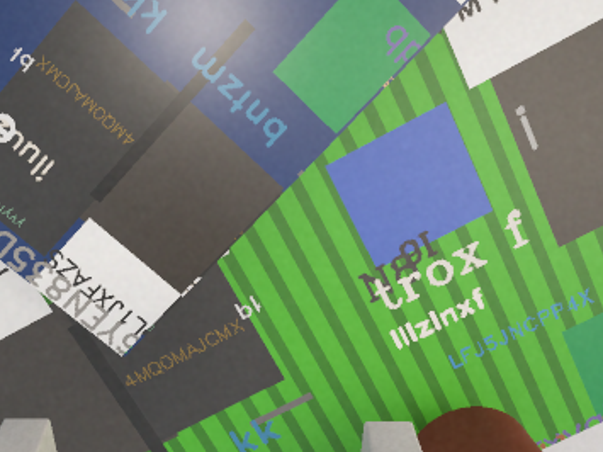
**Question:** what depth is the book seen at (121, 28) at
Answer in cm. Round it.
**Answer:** I'd estimate 16 cm.

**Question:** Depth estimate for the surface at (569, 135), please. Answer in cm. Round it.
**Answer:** About 20 cm.

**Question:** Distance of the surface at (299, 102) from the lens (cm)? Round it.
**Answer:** Around 17 cm.

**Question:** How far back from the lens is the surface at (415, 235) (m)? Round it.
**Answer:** It's roughly 0.20 m from the lens.

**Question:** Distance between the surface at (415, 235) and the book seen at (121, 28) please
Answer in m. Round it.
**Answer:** Roughly 0.10 m in a straight line.

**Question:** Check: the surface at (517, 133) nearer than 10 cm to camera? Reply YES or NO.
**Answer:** NO

